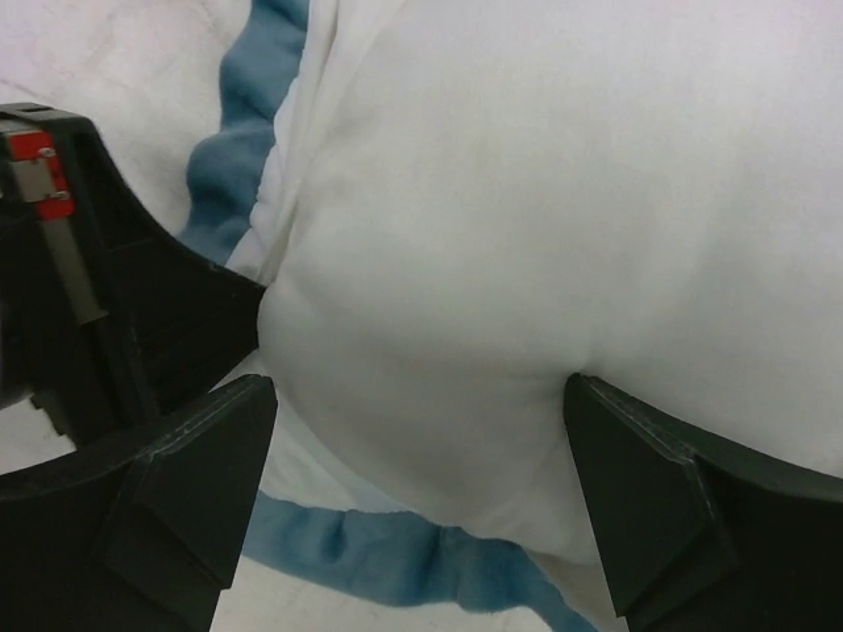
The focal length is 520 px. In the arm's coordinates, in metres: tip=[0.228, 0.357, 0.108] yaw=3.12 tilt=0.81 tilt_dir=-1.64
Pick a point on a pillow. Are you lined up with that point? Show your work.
Pillow: pixel (527, 263)
Spot straight below the gripper: (408, 379)
Offset right in the image ≈ 0.030 m
Offset up in the image ≈ 0.034 m
Image right, in the arm's axes = (cos(yaw), sin(yaw)) = (cos(3.12), sin(3.12)) = (-1.000, 0.022)
Image up, in the arm's axes = (-sin(yaw), cos(yaw)) = (-0.022, -1.000)
Move = offset right * image right + offset up * image up = 0.030 * (-1.000, 0.022) + 0.034 * (-0.022, -1.000) = (-0.031, -0.033) m
Target = tip + move = (0.228, 0.357) + (-0.031, -0.033) = (0.197, 0.324) m
Length of the move = sqrt((-0.031)^2 + (-0.033)^2) = 0.045 m
Lined up (within 0.02 m)? 0.045 >= 0.02, so no
